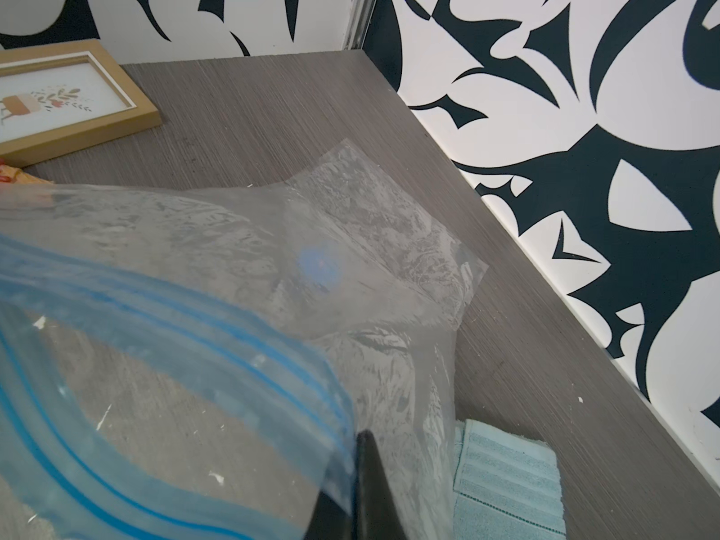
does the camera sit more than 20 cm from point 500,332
yes
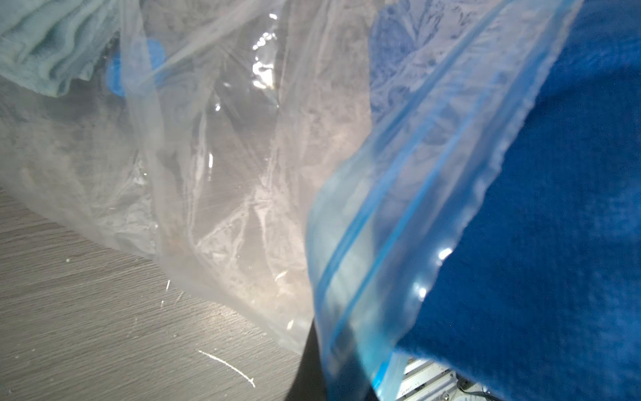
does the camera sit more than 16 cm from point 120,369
yes
